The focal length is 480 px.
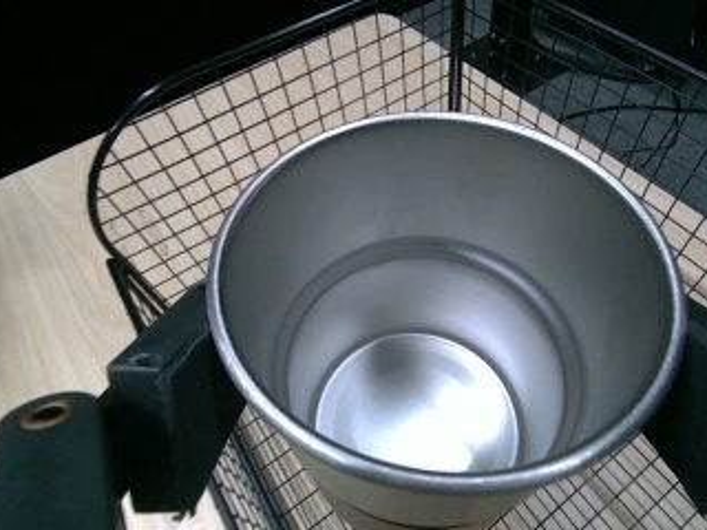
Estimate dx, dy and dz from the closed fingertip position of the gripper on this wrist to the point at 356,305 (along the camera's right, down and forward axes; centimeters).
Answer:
(-1.4, 0.4, 0.8)

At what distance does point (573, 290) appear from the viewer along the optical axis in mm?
92

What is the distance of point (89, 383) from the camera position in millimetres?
304

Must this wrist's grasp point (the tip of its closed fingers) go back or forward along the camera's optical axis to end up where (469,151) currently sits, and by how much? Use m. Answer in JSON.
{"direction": "back", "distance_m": 0.021}

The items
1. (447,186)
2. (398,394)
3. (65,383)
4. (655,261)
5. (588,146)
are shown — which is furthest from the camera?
(588,146)

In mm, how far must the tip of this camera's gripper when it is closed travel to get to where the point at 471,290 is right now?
15

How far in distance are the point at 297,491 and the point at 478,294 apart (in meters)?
0.184

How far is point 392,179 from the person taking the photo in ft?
0.317

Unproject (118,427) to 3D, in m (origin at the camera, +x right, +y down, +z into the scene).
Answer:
(-0.031, 0.022, 0.065)

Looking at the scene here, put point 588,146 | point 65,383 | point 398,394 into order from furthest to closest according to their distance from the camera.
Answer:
point 588,146
point 65,383
point 398,394

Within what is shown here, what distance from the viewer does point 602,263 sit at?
0.273 ft

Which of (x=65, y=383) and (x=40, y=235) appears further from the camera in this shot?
(x=40, y=235)

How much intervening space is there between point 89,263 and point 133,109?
0.208 m

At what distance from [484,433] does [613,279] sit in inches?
1.97

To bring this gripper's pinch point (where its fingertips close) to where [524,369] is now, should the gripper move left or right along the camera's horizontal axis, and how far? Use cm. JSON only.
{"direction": "right", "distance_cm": 2.5}

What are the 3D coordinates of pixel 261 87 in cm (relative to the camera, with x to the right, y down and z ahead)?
(-8.7, -17.1, 46.5)

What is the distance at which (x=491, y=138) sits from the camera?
3.45 inches

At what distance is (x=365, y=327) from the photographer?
0.126 m

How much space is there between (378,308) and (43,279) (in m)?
0.329

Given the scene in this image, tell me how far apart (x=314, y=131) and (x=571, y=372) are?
14.02 inches

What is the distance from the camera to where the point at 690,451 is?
0.215ft

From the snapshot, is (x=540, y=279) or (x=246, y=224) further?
(x=540, y=279)

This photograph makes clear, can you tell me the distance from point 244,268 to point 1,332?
339mm

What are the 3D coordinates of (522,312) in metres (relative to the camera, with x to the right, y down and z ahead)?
(0.039, 0.011, 0.108)

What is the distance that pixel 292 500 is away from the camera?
0.815ft

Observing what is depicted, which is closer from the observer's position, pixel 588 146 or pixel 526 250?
pixel 526 250

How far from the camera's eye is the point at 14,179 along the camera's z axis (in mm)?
427
